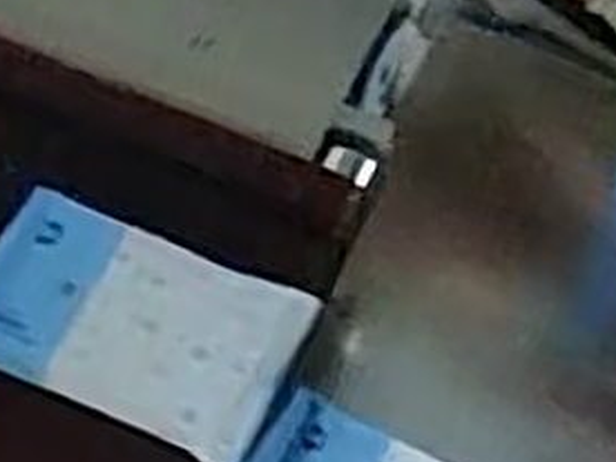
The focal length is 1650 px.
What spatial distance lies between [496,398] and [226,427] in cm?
18.5

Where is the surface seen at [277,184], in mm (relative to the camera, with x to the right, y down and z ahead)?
(-13, -21, 732)

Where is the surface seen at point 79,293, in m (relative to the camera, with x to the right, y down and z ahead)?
(-0.094, 0.026, 0.672)

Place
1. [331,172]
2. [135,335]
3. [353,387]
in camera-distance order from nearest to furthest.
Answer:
1. [135,335]
2. [331,172]
3. [353,387]

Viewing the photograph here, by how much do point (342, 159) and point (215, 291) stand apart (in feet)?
0.325

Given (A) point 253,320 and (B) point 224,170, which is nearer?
(A) point 253,320

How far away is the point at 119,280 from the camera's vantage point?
0.674m

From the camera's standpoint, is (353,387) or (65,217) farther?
(353,387)

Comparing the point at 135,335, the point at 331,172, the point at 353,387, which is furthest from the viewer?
the point at 353,387

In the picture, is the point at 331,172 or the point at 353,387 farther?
the point at 353,387

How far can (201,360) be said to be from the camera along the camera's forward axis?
0.658 meters

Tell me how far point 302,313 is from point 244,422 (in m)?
0.050

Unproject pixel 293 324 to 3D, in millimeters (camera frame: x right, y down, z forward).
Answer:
(-6, 38, 667)

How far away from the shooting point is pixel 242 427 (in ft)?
2.140

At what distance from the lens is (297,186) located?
0.731 metres

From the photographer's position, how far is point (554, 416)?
2.587ft

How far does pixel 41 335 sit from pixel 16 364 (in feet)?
0.050

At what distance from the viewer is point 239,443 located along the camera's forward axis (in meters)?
0.652

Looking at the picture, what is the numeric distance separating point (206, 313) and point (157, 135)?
10.8 centimetres

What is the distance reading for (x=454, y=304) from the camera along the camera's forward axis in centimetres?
86.7

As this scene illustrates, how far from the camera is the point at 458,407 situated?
0.785 meters

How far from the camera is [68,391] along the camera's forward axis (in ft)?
2.142
